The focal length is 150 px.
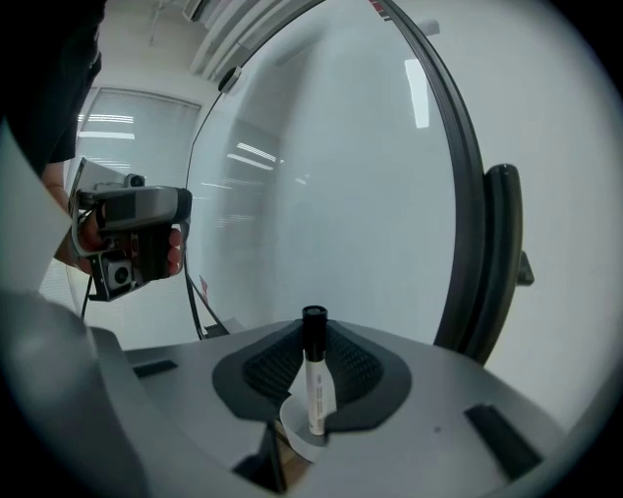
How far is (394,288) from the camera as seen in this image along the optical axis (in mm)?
100

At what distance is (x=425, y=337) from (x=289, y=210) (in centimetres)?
17.4

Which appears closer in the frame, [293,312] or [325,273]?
[325,273]

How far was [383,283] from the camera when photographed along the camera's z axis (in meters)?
0.105

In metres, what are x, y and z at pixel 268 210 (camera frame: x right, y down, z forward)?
(-0.057, -0.051, 0.189)

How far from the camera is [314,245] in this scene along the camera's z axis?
14.5 centimetres

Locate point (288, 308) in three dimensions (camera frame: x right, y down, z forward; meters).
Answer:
(-0.030, 0.077, 0.183)

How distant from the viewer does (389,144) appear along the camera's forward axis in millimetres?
90

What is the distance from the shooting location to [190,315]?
825 mm

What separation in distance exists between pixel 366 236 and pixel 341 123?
10.9 centimetres

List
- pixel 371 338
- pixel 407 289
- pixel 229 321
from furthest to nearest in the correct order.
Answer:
pixel 229 321
pixel 407 289
pixel 371 338

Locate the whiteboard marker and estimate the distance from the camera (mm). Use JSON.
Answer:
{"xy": [314, 374], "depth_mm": 104}

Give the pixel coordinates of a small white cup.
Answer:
[297,430]

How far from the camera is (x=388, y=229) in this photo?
3.92 inches

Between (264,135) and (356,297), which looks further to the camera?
(264,135)

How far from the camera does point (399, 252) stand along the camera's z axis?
96mm

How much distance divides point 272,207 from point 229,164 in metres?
0.207

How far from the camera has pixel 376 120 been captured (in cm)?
9.3

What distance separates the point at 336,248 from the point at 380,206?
51 mm
